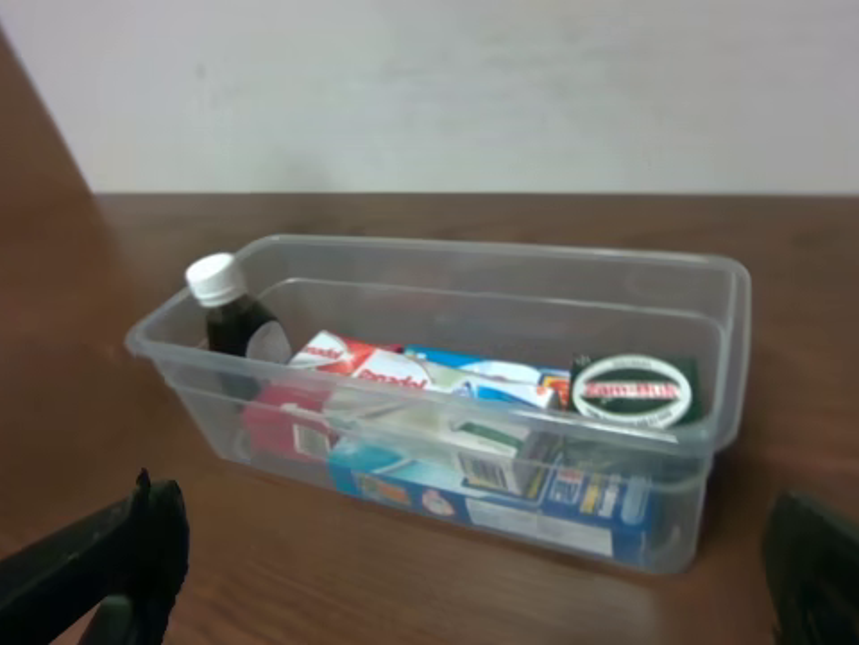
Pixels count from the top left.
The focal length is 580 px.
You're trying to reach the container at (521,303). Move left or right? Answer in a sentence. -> Relative to my fingers, the container is on my right.
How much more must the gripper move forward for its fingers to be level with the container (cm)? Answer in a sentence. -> The fingertips would come level with the container after a forward move of 25.8 centimetres.
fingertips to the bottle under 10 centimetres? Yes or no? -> No
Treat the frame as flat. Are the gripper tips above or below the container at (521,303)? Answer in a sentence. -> In the frame, the gripper tips are below the container at (521,303).
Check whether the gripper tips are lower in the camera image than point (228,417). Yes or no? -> Yes.
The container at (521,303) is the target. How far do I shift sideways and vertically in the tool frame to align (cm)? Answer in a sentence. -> To center the container at (521,303) on the tool axis, the gripper moves 2.7 centimetres to the right and 6.8 centimetres down.
